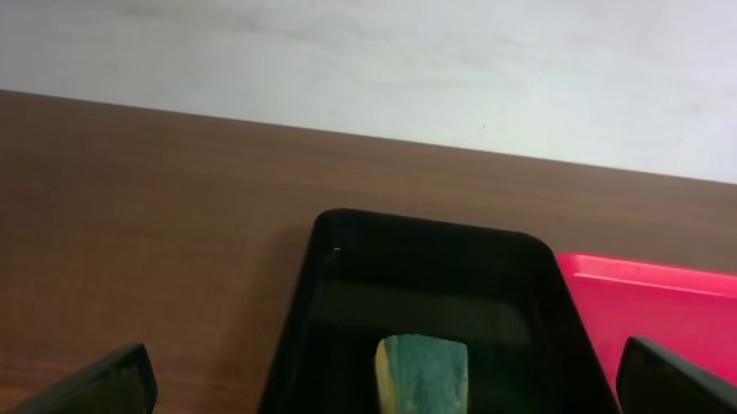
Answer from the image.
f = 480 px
| point (336, 112) vs point (390, 263) closest | Point (390, 263) |
| distance camera to point (278, 306) | 339 mm |
| camera range to point (510, 8) | 540 mm |
| distance camera to the plain off-white wall @ (388, 37) | 565 mm |
| farther target (point (54, 271), point (35, 334)) | Point (54, 271) |
| Euclidean distance the plain off-white wall @ (388, 37) to point (278, 306) | 367 mm |
| camera range to point (60, 51) | 595 mm |
